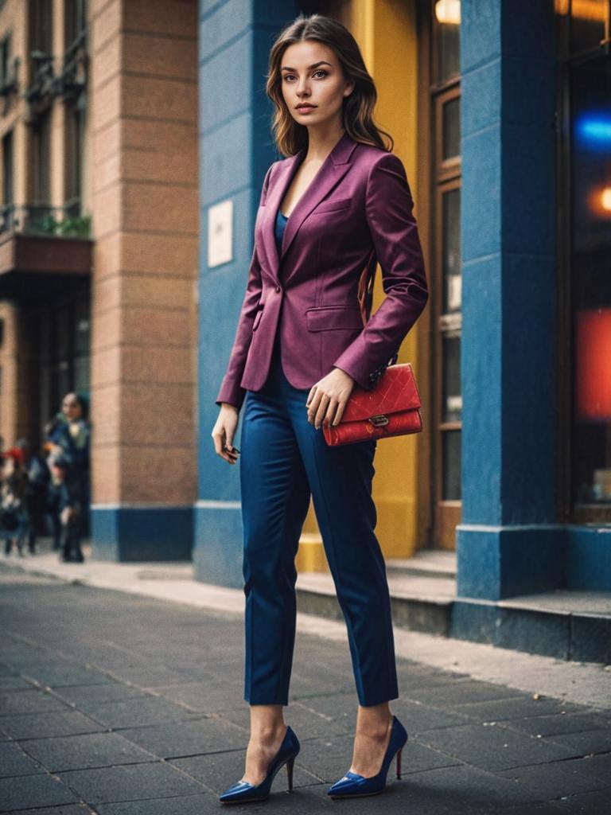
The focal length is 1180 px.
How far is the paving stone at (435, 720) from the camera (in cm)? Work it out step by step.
Endpoints: (393, 715), (467, 719)
Physical size ≈ 28.7 cm
Size in the image = √((467 - 393)² + (719 - 715)²) = 74 px
Distance = focal length × physical size / size in the image = 1180 × 28.7 / 74 = 457.6 cm
